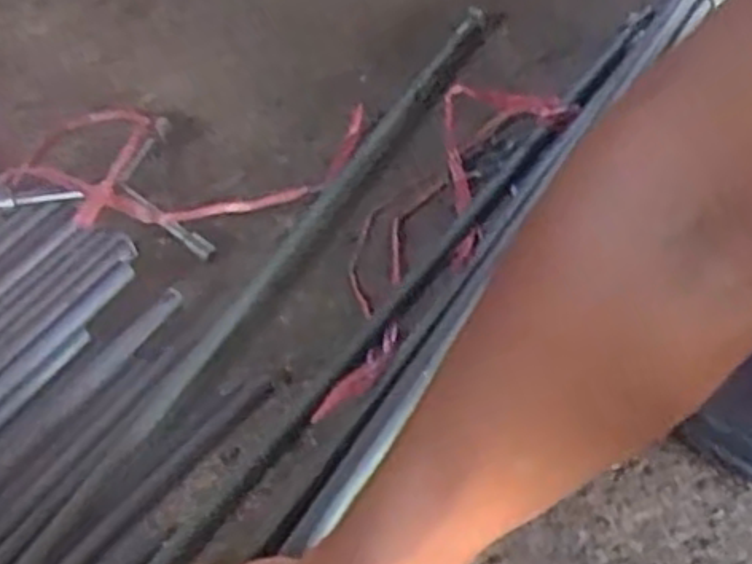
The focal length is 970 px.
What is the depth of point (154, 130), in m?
0.680
